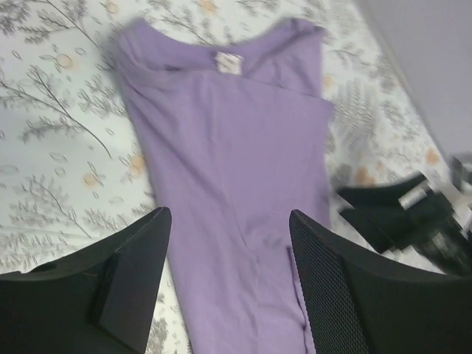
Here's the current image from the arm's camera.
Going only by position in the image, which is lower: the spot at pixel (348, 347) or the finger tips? The spot at pixel (348, 347).
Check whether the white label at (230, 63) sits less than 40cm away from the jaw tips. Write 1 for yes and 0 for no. 1
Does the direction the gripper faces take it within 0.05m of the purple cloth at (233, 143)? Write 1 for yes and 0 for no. 0
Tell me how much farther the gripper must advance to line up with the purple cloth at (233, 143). 5.8in.
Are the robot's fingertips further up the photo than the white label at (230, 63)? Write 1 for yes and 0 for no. 0.
